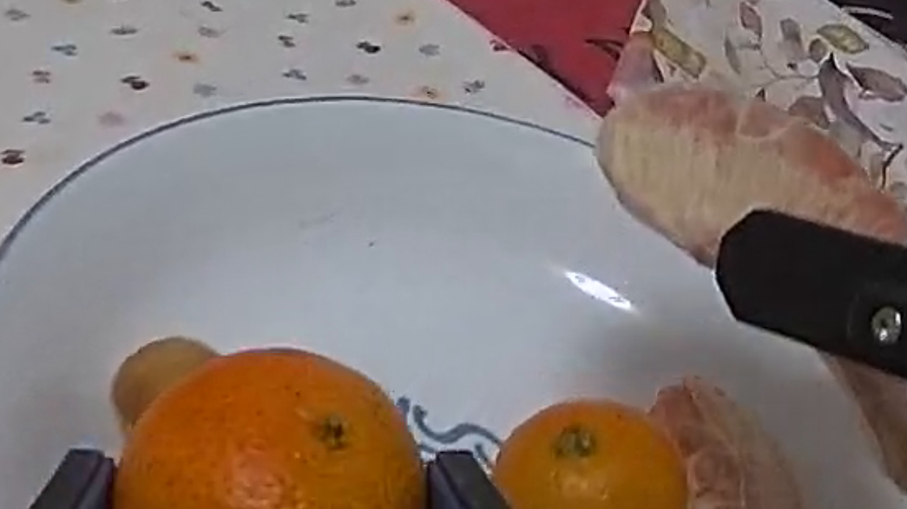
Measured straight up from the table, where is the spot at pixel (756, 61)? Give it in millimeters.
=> 48
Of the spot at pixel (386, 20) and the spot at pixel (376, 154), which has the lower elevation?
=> spot at pixel (386, 20)
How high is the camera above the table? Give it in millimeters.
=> 198
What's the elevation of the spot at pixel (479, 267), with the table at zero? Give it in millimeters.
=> 16
